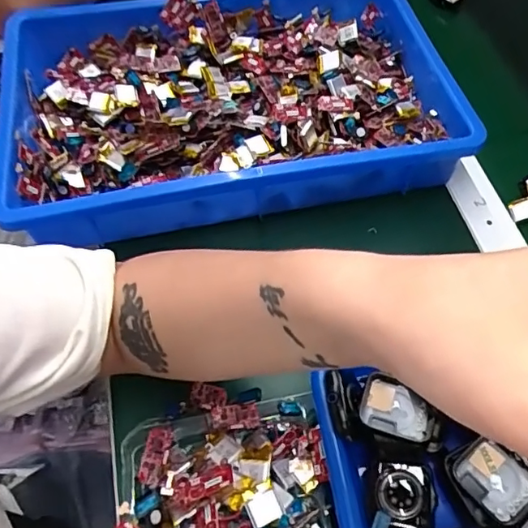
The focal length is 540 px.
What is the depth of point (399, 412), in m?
0.308
